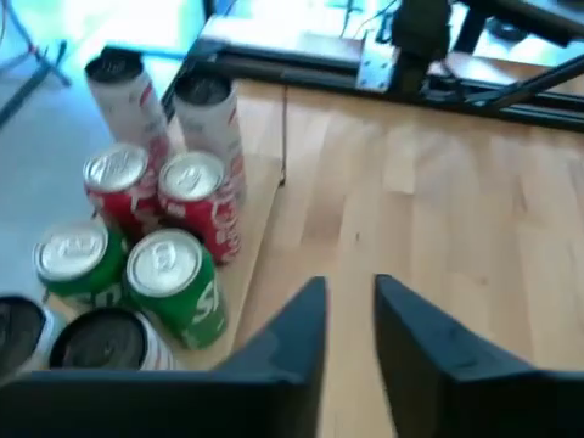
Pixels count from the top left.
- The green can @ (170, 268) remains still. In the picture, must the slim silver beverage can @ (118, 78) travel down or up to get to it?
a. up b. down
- b
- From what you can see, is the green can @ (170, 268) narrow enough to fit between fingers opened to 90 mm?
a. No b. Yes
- b
